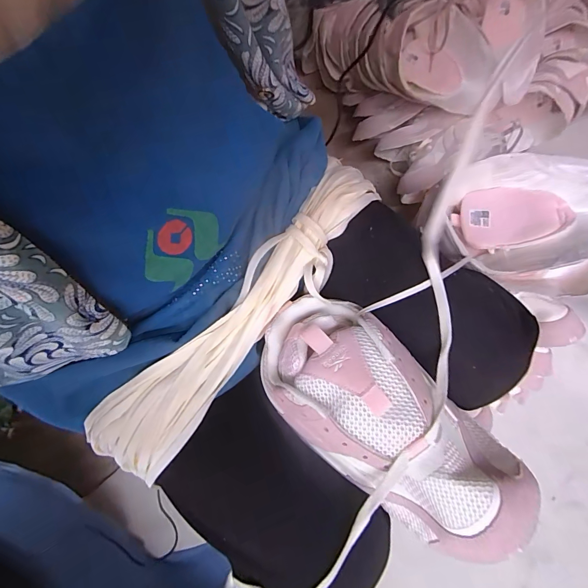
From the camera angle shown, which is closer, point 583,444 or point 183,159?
point 183,159

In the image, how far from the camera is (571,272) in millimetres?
435

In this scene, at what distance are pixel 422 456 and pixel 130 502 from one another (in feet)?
2.087

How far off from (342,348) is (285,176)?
6.65 inches

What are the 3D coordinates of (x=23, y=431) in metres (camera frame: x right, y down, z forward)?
(-0.524, 0.266, 0.694)

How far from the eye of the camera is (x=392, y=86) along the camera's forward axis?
684 millimetres

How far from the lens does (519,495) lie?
0.236 m

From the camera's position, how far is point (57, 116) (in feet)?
0.600

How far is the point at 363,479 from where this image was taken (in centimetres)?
28.0

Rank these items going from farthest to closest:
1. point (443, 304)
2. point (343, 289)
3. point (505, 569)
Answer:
1. point (505, 569)
2. point (343, 289)
3. point (443, 304)

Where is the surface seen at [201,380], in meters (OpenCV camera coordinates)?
(-0.077, 0.072, 0.298)

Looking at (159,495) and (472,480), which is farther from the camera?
(159,495)

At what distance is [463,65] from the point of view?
0.662m

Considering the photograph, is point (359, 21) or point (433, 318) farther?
point (359, 21)

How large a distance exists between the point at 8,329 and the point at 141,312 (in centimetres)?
8.7

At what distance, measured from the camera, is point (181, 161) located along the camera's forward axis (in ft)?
0.791

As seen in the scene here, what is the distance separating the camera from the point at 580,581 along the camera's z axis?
24.49 inches

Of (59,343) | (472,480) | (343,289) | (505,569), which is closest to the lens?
(472,480)

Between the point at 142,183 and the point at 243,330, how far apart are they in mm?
142

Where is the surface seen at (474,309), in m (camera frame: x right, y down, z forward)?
(0.156, 0.013, 0.310)

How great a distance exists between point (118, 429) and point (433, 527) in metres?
0.255

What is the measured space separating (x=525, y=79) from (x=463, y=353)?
69.6cm

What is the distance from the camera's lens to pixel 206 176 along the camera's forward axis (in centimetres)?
25.9
